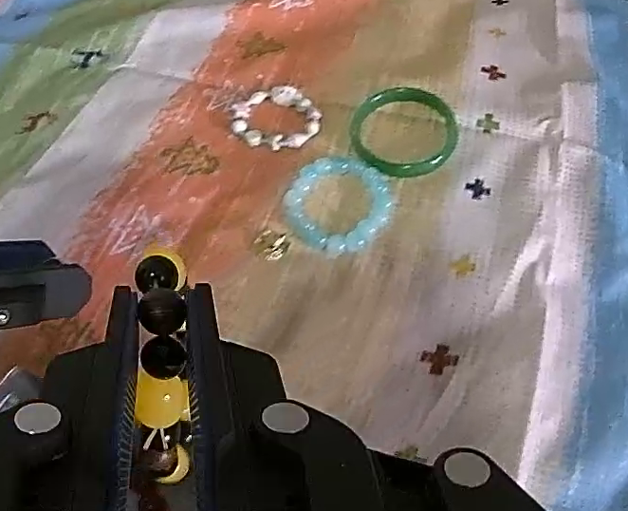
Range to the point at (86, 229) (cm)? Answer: 34.9 cm
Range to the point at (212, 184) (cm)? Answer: 37.3 cm
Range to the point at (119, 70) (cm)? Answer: 44.5 cm
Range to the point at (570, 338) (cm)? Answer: 30.0 cm
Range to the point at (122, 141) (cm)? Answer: 39.7 cm
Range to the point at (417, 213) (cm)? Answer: 35.4 cm
